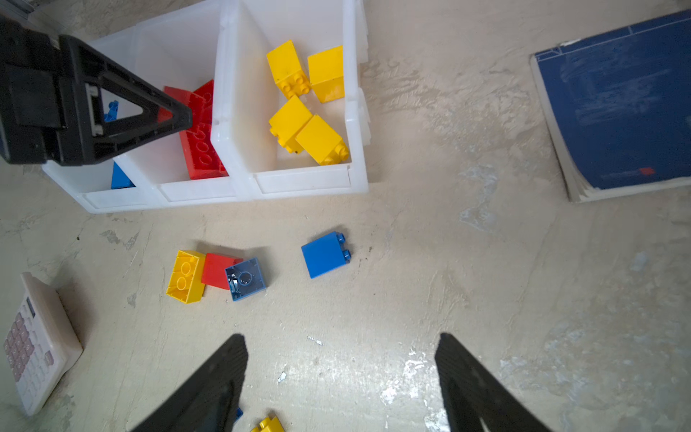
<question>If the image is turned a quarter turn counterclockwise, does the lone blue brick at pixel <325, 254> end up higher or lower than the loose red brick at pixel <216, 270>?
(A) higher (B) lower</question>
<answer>A</answer>
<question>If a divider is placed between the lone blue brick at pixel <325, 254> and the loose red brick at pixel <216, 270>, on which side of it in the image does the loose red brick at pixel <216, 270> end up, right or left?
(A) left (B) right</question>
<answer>A</answer>
